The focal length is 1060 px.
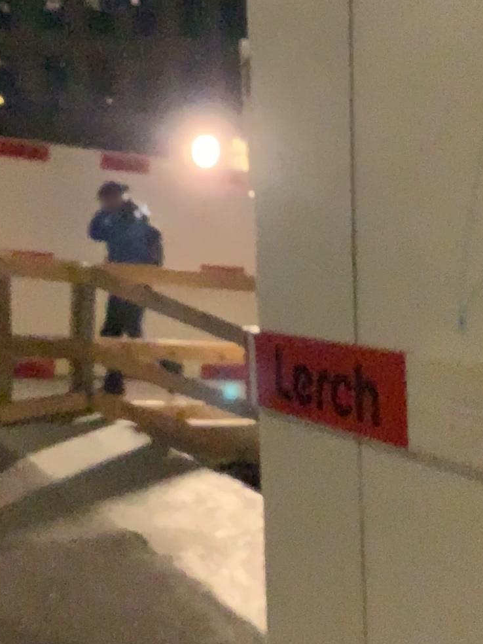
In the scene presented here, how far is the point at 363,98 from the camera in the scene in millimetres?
1001

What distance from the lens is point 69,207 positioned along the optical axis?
1.01m

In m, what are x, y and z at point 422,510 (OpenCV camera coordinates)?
(0.17, 0.18, 1.01)

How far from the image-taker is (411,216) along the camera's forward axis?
3.35 ft

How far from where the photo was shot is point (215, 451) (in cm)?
104

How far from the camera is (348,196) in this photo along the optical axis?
3.36 ft

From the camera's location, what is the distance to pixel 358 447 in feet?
3.51

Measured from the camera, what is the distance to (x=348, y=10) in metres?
0.98

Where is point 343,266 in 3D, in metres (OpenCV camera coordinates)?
(0.10, -0.06, 1.04)

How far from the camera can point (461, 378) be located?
1.04m

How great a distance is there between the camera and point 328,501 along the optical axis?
113 centimetres
